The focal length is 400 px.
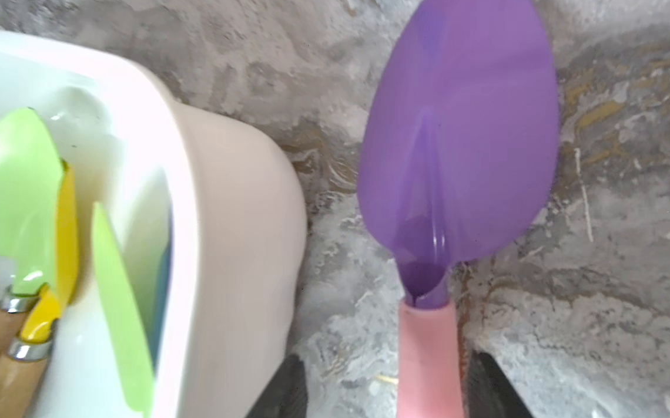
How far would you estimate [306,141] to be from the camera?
0.171m

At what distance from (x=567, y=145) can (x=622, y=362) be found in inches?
2.43

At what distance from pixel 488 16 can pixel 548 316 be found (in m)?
0.092

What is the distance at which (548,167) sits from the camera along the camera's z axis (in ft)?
0.334

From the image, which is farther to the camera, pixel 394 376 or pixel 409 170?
pixel 394 376

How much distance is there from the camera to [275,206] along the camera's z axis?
0.137 metres

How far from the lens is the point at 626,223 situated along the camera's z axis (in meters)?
0.107

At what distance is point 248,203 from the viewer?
12.1 centimetres

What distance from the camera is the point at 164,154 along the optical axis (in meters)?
0.103

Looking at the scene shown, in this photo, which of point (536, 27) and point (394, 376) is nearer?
point (536, 27)

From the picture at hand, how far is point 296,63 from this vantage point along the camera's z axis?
6.79 inches

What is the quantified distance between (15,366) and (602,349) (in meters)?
0.291

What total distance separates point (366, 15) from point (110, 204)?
0.182 meters

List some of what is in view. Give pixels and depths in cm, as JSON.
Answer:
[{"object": "pink handle", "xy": [431, 393], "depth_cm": 11.6}]

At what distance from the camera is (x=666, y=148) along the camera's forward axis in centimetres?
10.0

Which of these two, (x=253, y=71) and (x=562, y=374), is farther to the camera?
(x=253, y=71)

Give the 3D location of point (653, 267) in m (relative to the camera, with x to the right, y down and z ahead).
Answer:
(0.092, 0.016, 0.105)

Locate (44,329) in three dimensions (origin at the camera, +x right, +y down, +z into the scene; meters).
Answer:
(-0.161, 0.060, 0.259)
